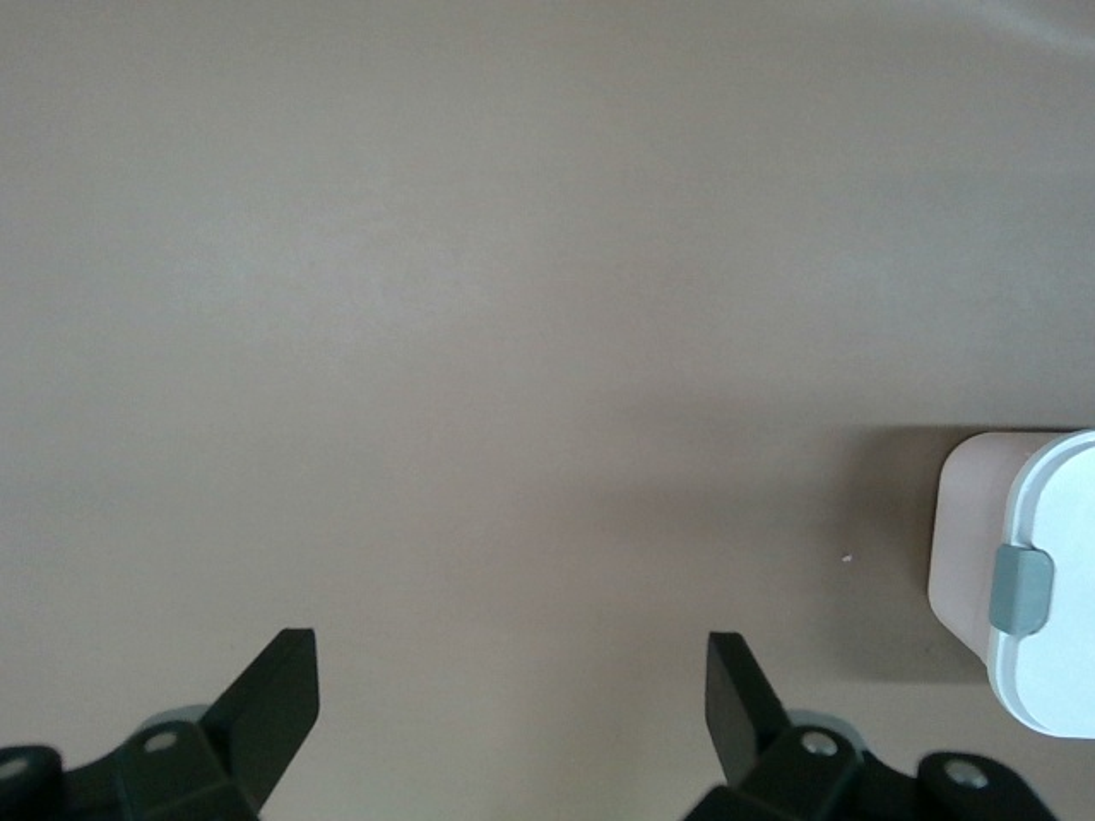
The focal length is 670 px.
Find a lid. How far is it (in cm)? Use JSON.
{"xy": [1044, 582], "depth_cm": 47.8}
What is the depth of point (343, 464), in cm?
62.4
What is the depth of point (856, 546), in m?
0.640
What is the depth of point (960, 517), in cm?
57.1
